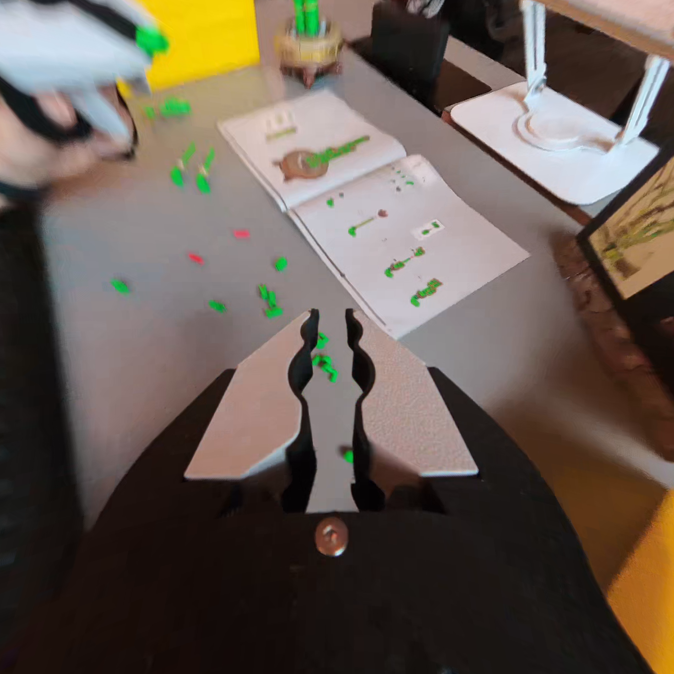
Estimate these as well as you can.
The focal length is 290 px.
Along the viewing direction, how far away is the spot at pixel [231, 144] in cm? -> Roughly 37.0 cm.
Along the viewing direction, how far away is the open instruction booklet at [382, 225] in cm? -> Roughly 30.3 cm.
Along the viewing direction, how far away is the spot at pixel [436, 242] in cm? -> Roughly 29.3 cm.
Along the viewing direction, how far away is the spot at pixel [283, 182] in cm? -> Roughly 33.1 cm.
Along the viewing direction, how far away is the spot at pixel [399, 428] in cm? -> Roughly 7.4 cm.
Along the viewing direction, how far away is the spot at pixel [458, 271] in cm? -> Roughly 27.7 cm.
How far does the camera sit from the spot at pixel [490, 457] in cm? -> Roughly 6.7 cm.
